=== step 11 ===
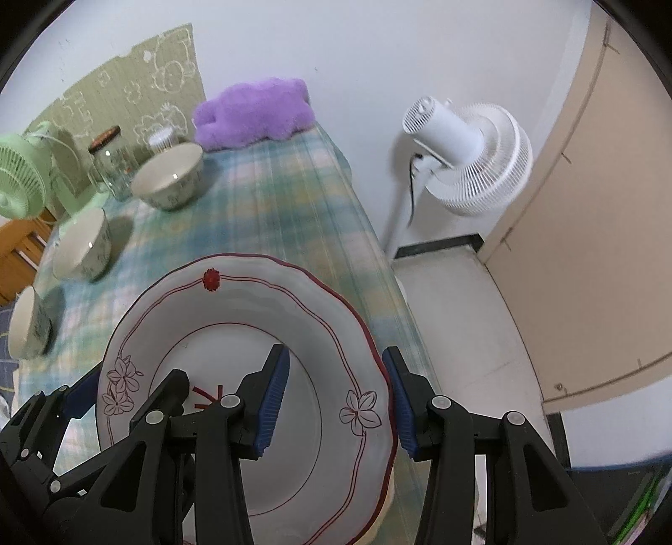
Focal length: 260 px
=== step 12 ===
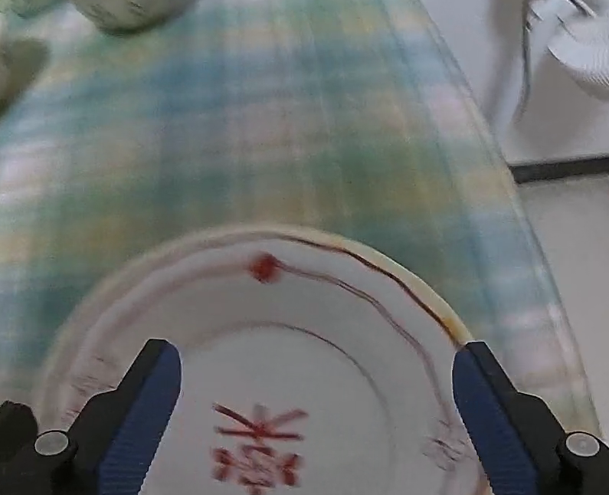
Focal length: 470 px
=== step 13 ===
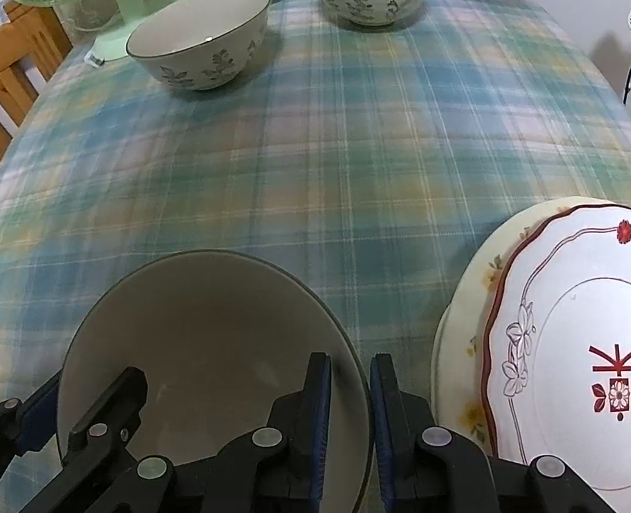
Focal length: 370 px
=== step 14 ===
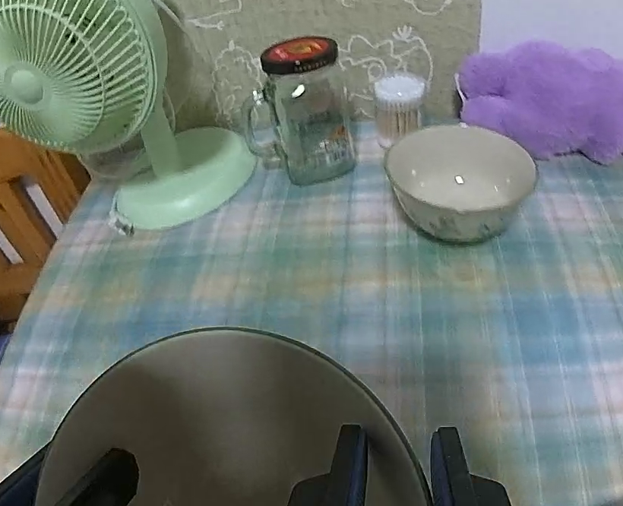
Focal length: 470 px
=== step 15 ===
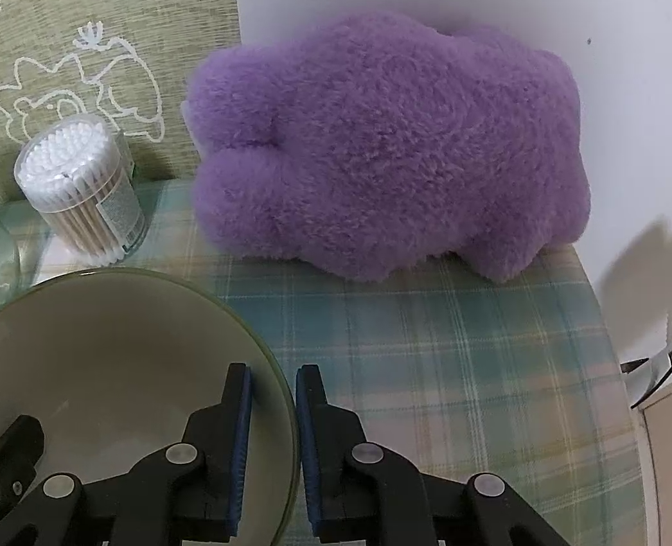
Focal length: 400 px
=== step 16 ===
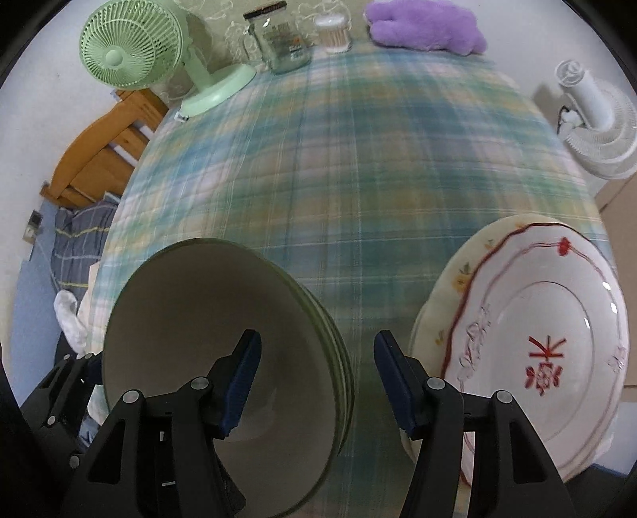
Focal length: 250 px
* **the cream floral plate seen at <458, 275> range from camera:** 12 centimeters
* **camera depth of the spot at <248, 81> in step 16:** 34 centimeters
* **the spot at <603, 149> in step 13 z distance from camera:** 23 centimeters
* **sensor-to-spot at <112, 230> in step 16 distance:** 30 centimeters
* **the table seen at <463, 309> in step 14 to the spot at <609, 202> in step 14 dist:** 22 centimeters
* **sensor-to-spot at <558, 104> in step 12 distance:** 88 centimeters
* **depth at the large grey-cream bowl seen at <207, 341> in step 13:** 16 centimeters
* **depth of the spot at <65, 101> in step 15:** 19 centimeters
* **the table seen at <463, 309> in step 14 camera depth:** 35 centimeters
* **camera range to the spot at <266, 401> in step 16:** 12 centimeters
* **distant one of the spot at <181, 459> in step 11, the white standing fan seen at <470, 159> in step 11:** the white standing fan seen at <470, 159> in step 11
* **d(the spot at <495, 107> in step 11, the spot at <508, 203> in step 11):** 22 centimeters
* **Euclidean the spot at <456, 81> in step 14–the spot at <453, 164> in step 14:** 14 centimeters
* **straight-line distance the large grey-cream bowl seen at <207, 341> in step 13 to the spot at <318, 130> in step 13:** 17 centimeters
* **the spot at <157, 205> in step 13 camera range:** 25 centimeters
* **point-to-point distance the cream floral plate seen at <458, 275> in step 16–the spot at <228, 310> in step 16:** 13 centimeters
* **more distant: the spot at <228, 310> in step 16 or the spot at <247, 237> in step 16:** the spot at <247, 237> in step 16
